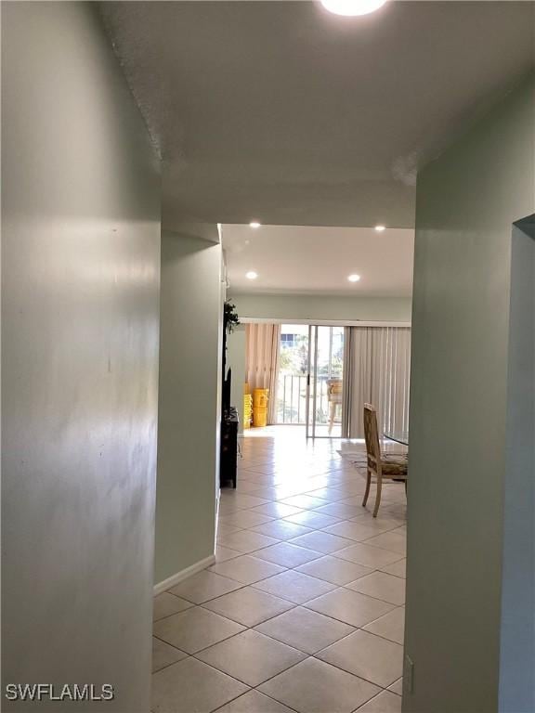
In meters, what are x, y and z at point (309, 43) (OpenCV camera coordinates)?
(0.10, -0.72, 1.31)

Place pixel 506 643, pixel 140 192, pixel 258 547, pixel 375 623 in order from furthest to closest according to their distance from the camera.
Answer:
1. pixel 258 547
2. pixel 375 623
3. pixel 140 192
4. pixel 506 643

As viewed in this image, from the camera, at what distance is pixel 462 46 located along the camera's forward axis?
4.31 ft

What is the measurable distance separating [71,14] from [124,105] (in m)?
0.49

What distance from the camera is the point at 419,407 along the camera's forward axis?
2.25m

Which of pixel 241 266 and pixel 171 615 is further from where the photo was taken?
pixel 241 266

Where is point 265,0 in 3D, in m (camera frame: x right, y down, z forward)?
(0.00, -0.73, 1.15)

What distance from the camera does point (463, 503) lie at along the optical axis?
179cm

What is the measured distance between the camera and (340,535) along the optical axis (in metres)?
4.79

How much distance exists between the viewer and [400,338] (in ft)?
30.8

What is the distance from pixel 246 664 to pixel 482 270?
221 cm

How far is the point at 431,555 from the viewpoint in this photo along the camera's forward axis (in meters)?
2.08

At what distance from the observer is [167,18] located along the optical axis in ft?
4.00

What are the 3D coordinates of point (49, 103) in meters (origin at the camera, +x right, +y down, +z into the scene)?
(-0.35, -0.41, 0.91)

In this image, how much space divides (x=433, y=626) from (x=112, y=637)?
117cm

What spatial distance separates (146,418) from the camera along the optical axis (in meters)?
2.04

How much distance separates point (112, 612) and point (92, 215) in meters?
1.03

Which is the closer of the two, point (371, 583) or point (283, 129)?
point (283, 129)

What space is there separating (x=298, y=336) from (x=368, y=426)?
591 centimetres

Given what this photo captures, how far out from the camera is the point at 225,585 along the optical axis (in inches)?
145

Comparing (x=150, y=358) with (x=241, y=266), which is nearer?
(x=150, y=358)

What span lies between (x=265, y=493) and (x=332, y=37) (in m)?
5.24

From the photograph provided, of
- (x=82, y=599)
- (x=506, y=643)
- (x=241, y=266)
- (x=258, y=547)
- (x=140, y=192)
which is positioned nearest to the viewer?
(x=82, y=599)
